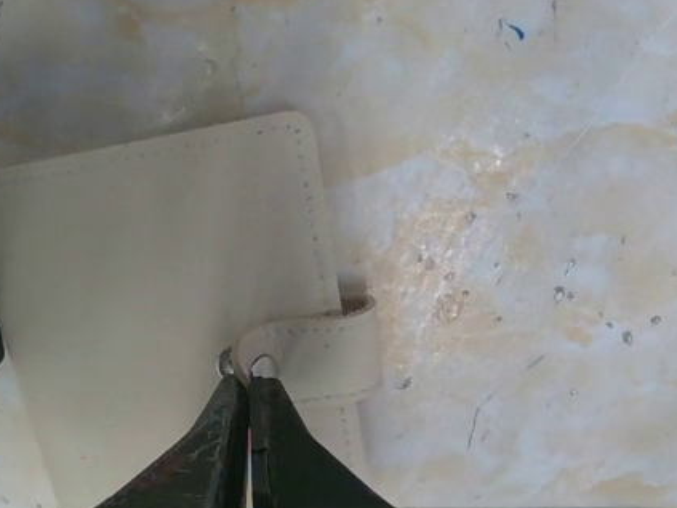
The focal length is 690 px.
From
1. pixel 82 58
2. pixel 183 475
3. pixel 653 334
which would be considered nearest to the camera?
pixel 183 475

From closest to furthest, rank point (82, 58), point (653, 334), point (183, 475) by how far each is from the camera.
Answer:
point (183, 475)
point (82, 58)
point (653, 334)

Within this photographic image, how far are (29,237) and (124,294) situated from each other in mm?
24

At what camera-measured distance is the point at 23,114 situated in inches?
5.96

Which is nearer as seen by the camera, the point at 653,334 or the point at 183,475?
the point at 183,475

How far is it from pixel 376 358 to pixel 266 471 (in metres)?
0.079

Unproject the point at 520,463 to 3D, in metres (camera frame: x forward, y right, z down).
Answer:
(0.183, 0.047, 0.055)

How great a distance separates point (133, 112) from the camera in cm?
15.3

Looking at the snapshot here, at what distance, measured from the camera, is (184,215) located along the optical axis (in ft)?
0.503

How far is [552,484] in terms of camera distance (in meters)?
0.186

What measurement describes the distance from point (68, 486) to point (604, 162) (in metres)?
0.152

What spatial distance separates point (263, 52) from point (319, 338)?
6.5cm

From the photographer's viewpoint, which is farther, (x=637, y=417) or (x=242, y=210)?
(x=637, y=417)

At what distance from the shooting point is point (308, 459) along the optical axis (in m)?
0.095

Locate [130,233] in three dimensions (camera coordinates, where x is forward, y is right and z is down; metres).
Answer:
(0.153, -0.047, -0.005)

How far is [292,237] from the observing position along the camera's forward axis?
0.518 feet

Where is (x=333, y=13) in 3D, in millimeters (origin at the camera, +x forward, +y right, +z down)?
(150, -1, -51)

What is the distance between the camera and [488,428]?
18.0cm

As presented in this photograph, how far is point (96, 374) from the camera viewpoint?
15.9 cm

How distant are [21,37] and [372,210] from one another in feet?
0.284

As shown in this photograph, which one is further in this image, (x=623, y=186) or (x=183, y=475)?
(x=623, y=186)

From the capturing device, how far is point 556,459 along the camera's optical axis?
0.183 meters
